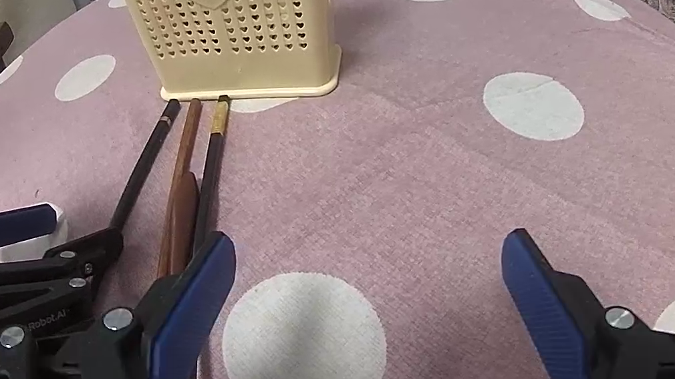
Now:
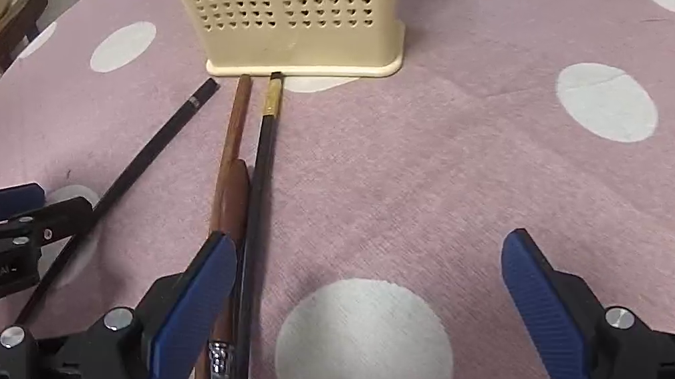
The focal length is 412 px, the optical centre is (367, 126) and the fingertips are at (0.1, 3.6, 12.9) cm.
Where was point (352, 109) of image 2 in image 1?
[291, 125]
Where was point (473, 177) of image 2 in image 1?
[402, 179]
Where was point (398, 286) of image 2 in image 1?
[333, 277]
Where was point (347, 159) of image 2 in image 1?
[286, 168]
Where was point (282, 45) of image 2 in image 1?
[228, 70]
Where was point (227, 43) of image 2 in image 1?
[179, 69]
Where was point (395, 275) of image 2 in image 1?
[330, 268]
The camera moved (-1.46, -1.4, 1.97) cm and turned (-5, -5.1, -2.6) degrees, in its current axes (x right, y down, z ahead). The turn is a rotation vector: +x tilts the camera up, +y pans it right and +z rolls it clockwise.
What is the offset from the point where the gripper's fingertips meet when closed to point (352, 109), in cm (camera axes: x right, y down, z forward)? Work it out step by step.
Match in image 1: (291, 125)
Lens distortion: small
With the camera's turn undone = (291, 125) rotated by (5, 5.1, 2.6) degrees = (329, 87)
Shift in x = 329 − 352 = -23 px
Pixels from centre = 329 − 367 = -38 px
Depth = (focal length × move right − pixels from centre × move ahead) ÷ shift = (412 × (-1.46) − (-38) × 1.97) ÷ (-23) = (-601.52 − (-74.86)) ÷ (-23) = -526.66 ÷ (-23) = 22.9 cm
Right of the camera = (x − centre x) × depth ÷ focal length = (352 − 367) × 22.9 ÷ 412 = -0.8 cm
Down from the camera = (y − centre y) × depth ÷ focal length = (109 − 126) × 22.9 ÷ 412 = -0.9 cm
Offset = (right, down, depth) − fingertips = (-0.8, -0.9, 22.9) − (0.1, 3.6, 12.9) = (-0.9, -4.5, 10.0) cm
Between the fingers? no
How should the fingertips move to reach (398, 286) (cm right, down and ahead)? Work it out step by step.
Match in image 1: (333, 277)
Lens distortion: small
With the camera's turn undone = (333, 277) rotated by (5, 5.1, 2.6) degrees = (364, 236)
Shift in y = 236 − 286 = -50 px
Pixels from centre = 236 − 126 = 110 px
Depth = (focal length × move down − pixels from centre × move ahead) ÷ shift = (412 × (-1.4) − 110 × 1.97) ÷ (-50) = (-576.8 − 216.7) ÷ (-50) = -793.5 ÷ (-50) = 15.9 cm
Right of the camera ≈ 1.3 cm
Down from the camera ≈ 6.6 cm
Offset = (right, down, depth) − fingertips = (1.3, 6.6, 15.9) − (0.1, 3.6, 12.9) = (1.2, 3.0, 3.0) cm
Between the fingers? no
